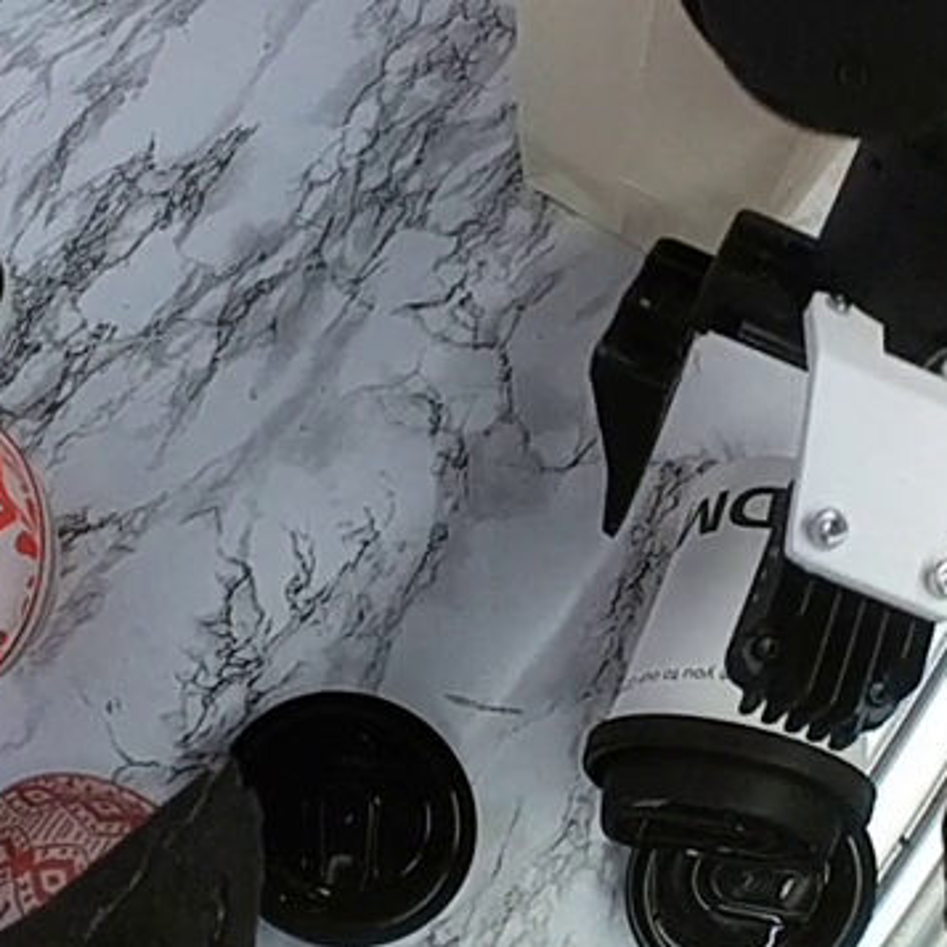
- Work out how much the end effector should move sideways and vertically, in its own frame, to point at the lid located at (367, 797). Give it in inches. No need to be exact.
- left by 3 inches and down by 7 inches
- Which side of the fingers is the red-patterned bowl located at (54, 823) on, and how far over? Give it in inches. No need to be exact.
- left by 8 inches
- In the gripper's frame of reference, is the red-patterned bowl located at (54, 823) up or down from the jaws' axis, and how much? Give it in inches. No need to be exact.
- down by 6 inches
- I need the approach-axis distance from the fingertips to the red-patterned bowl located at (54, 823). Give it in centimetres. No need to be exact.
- 9 centimetres
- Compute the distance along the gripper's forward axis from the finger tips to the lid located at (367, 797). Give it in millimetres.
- 129 millimetres
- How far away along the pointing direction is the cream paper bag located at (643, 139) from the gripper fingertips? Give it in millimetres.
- 265 millimetres
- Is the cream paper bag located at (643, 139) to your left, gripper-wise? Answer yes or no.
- no
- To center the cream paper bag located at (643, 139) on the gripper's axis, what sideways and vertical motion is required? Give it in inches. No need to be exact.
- right by 1 inch, up by 1 inch
